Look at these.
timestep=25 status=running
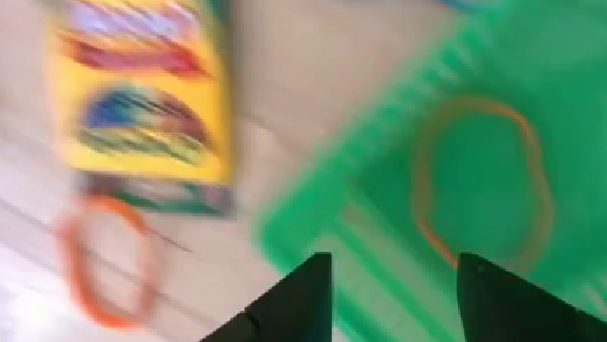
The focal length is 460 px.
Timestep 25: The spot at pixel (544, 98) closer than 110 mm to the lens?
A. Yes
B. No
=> B
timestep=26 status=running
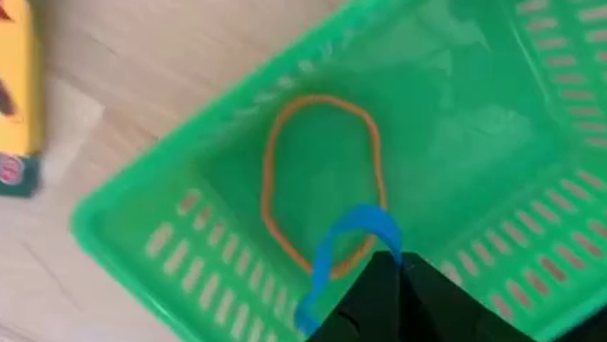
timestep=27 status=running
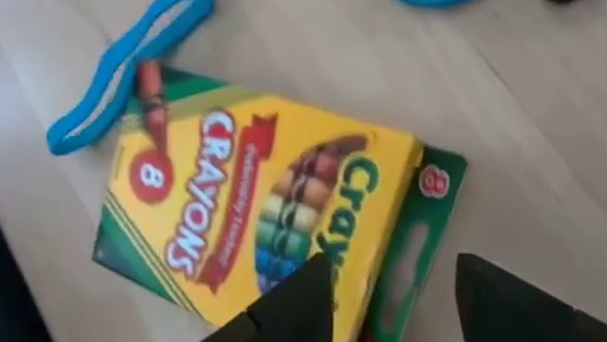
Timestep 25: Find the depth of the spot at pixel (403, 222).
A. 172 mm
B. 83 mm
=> A
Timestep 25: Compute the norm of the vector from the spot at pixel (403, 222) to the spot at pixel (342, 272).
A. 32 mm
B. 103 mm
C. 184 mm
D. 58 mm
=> A
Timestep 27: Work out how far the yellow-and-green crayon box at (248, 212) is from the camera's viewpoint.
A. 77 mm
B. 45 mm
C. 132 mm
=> C
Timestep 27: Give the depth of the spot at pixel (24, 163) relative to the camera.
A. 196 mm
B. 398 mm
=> A
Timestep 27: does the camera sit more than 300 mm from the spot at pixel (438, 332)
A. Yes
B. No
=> B
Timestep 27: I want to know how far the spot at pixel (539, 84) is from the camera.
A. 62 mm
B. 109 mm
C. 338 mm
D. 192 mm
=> B
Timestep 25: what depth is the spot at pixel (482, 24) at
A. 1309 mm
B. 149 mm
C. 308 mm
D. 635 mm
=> B
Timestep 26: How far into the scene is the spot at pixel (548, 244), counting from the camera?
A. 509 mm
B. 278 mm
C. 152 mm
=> C
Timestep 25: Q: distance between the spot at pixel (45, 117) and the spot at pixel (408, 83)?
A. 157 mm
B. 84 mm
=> A
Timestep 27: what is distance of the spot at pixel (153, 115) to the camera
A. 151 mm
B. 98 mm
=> A
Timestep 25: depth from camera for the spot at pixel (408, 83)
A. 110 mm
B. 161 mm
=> B
